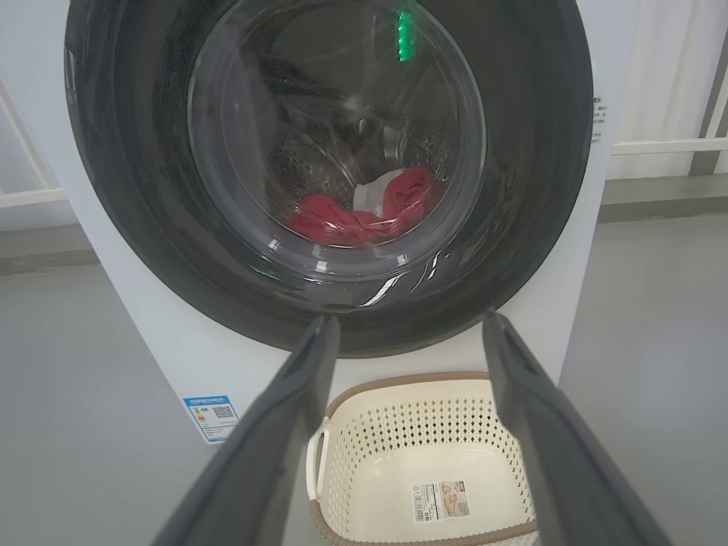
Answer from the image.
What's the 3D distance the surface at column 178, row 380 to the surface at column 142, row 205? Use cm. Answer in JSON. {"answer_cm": 27.0}
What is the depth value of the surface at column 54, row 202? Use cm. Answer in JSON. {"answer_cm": 119.2}
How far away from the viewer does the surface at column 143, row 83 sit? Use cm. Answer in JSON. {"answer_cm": 33.1}
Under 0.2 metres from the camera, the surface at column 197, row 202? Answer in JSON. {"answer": false}
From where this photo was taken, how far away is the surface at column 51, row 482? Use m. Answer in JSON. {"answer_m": 0.627}
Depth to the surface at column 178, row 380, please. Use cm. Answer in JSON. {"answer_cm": 54.1}
